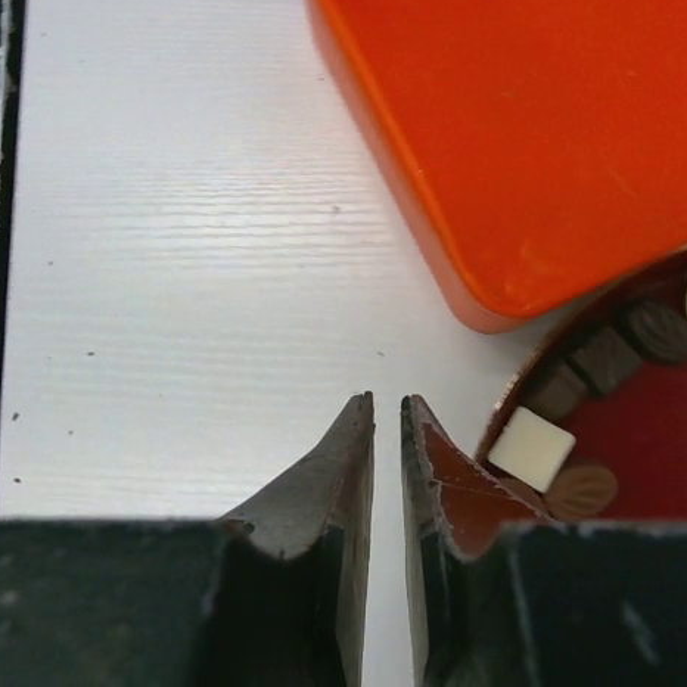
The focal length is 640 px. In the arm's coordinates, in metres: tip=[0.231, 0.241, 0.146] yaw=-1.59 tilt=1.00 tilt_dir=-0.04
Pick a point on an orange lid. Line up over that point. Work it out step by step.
Orange lid: at (591, 112)
Spot straight below the gripper: (380, 406)
Gap right in the picture ≈ 0.078 m
Gap up in the picture ≈ 0.110 m
Picture right, in the arm's axes = (cos(yaw), sin(yaw)) = (cos(-1.59), sin(-1.59)) = (-0.019, -1.000)
Picture up, in the arm's axes = (-sin(yaw), cos(yaw)) = (1.000, -0.019)
Move = gap right × picture right + gap up × picture up = 0.078 × (-0.019, -1.000) + 0.110 × (1.000, -0.019) = (0.109, -0.080) m
New position = tip + move = (0.231, 0.241) + (0.109, -0.080) = (0.340, 0.161) m
Distance to move = √(0.109² + (-0.080)²) = 0.135 m
Lined up already (within 0.02 m)? 0.135 ≥ 0.02, so no
